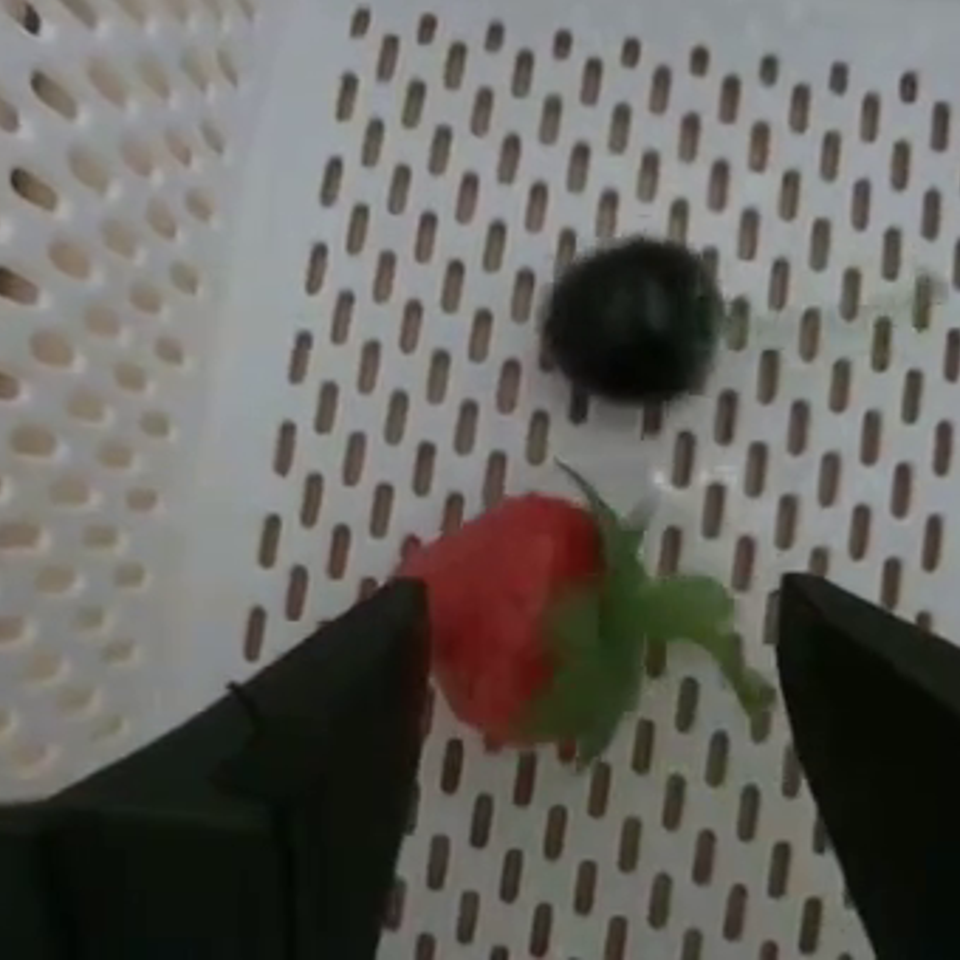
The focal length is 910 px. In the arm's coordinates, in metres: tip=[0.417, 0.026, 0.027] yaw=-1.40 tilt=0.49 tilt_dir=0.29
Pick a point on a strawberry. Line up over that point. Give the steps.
Strawberry: pixel (549, 608)
Where the gripper would land: (595, 608)
Offset right in the picture ~ -0.007 m
Offset up in the picture ~ -0.001 m
Picture right, in the arm's axes = (cos(yaw), sin(yaw)) = (cos(-1.40), sin(-1.40)) = (0.170, -0.985)
Picture up, in the arm's axes = (-sin(yaw), cos(yaw)) = (0.985, 0.170)
Move = offset right * picture right + offset up * picture up = -0.007 * (0.170, -0.985) + (-0.001) * (0.985, 0.170) = (-0.002, 0.007) m
New position = tip + move = (0.417, 0.026) + (-0.002, 0.007) = (0.415, 0.033) m
Length of the move = sqrt((-0.002)**2 + 0.007**2) = 0.007 m
Lined up before moving (within 0.02 m)? 0.007 < 0.02, so yes
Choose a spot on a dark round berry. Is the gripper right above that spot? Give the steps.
Dark round berry: pixel (631, 328)
Where the gripper would land: (595, 608)
Offset right in the picture ~ 0.005 m
Offset up in the picture ~ 0.042 m
Picture right, in the arm's axes = (cos(yaw), sin(yaw)) = (cos(-1.40), sin(-1.40)) = (0.170, -0.985)
Picture up, in the arm's axes = (-sin(yaw), cos(yaw)) = (0.985, 0.170)
Move = offset right * picture right + offset up * picture up = 0.005 * (0.170, -0.985) + 0.042 * (0.985, 0.170) = (0.042, 0.002) m
New position = tip + move = (0.417, 0.026) + (0.042, 0.002) = (0.459, 0.028) m
Length of the move = sqrt(0.042**2 + 0.002**2) = 0.042 m
Lined up (within 0.02 m)? 0.042 >= 0.02, so no
